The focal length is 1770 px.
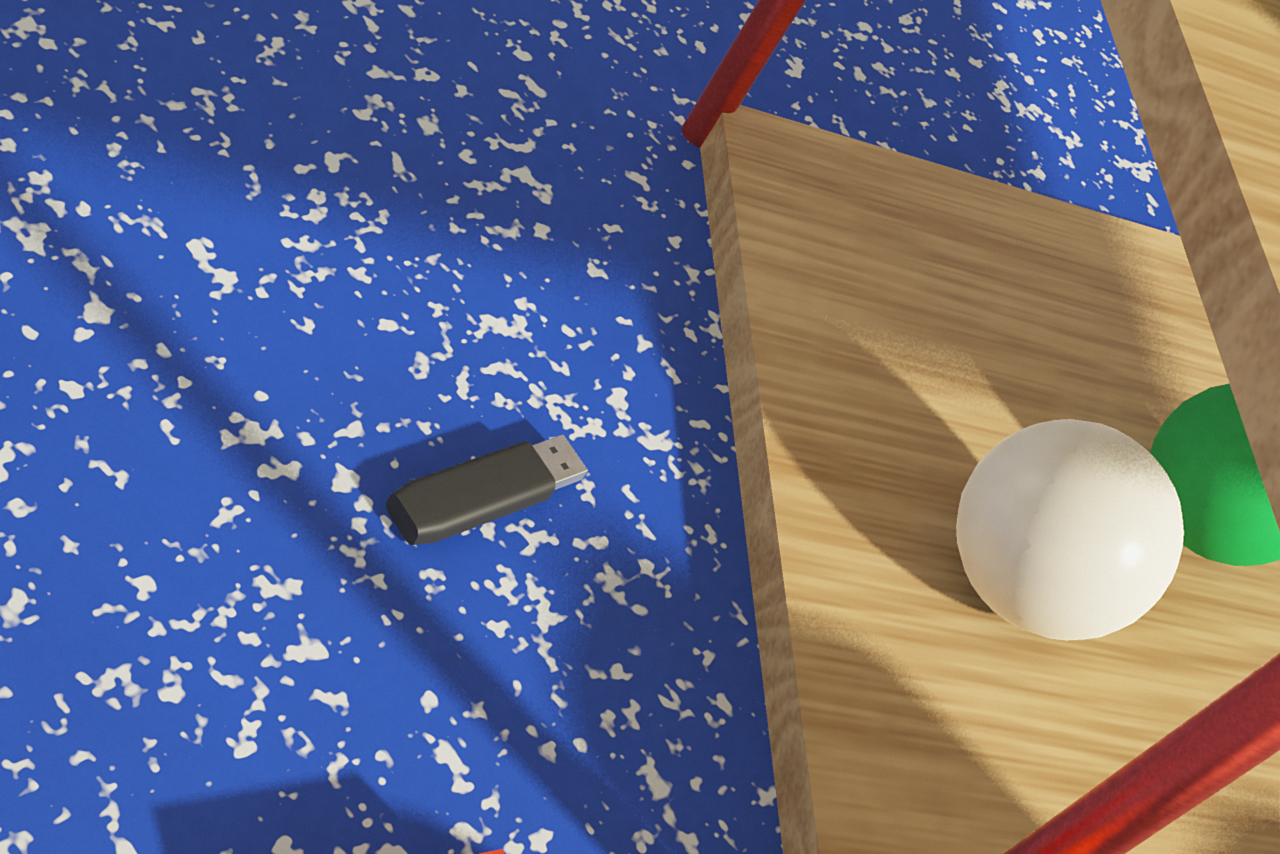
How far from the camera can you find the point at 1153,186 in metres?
0.658

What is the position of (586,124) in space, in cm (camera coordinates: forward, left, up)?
(54.3, 1.6, 9.3)

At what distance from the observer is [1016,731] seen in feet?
1.468

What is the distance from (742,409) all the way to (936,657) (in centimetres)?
8.8

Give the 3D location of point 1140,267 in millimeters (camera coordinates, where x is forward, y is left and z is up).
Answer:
(594, -168, 53)

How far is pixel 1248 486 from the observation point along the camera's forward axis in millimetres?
480

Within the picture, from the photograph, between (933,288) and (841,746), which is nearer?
(841,746)

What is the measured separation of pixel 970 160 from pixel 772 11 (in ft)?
0.422

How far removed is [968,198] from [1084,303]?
0.050 metres

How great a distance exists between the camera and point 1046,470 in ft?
1.430

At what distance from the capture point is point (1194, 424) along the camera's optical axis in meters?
0.492

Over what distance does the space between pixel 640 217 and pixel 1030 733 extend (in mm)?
189

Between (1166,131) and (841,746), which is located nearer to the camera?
(1166,131)

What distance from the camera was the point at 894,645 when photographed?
447 mm

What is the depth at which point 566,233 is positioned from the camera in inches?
20.10

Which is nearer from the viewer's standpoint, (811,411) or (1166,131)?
(1166,131)

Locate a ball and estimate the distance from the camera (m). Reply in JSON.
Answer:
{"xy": [1069, 529], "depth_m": 0.429}

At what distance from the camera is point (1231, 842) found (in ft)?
1.496
